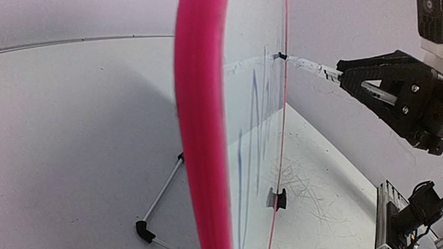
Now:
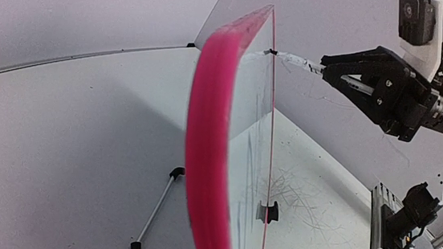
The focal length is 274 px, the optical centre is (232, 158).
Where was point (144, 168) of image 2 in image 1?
[152, 149]
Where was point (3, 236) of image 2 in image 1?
[4, 209]
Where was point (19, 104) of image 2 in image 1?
[28, 80]
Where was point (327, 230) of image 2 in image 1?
[333, 223]
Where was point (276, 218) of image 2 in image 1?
[284, 207]
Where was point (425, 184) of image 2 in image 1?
[432, 183]
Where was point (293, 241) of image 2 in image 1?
[299, 230]
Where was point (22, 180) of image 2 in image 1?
[27, 154]
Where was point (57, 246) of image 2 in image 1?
[60, 221]
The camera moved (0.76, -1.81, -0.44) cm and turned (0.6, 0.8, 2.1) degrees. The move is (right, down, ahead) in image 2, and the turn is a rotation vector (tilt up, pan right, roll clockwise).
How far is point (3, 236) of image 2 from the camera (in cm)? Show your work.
In image 1: (4, 209)
Lens distortion: too large to triangulate
Depth ~ 19.6 cm
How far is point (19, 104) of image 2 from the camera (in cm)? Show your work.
In image 1: (28, 80)
Lens distortion: too large to triangulate
Depth ~ 31.0 cm
